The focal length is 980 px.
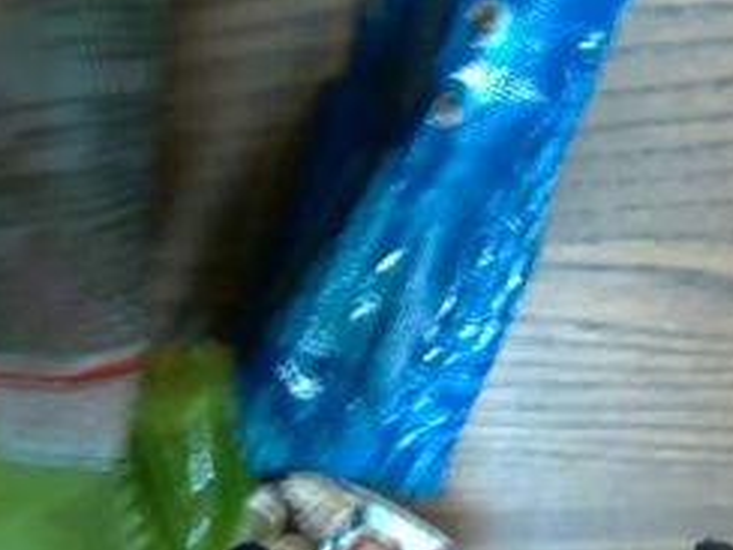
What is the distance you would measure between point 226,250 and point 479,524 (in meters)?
0.093

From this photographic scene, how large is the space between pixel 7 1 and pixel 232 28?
5.1 centimetres

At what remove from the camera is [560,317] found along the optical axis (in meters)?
0.211

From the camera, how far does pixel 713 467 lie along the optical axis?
0.230 metres

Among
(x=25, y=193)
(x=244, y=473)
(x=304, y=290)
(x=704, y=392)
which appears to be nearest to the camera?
(x=25, y=193)

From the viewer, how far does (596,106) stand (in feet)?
0.617

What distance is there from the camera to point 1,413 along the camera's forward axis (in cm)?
15.9

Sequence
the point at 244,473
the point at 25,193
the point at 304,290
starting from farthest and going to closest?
the point at 244,473 > the point at 304,290 > the point at 25,193

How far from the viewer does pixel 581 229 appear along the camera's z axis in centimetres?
20.1

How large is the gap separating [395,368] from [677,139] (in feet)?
0.240

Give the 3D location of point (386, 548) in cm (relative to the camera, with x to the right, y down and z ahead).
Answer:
(0.5, 5.8, 20.9)

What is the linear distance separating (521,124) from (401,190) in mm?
22

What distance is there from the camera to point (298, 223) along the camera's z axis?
18.2cm

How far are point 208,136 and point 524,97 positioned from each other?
0.232 feet

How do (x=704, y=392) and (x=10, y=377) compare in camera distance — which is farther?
(x=704, y=392)

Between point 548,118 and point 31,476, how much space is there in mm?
99

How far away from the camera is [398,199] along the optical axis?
156 millimetres

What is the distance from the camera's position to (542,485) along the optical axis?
23.3cm

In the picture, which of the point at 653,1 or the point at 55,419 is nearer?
the point at 55,419

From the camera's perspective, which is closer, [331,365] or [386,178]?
[386,178]

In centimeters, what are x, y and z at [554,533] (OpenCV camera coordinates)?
(4.7, 6.4, 24.0)

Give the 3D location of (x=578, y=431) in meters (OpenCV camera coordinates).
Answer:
(0.050, 0.036, 0.225)

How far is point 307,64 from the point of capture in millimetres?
185
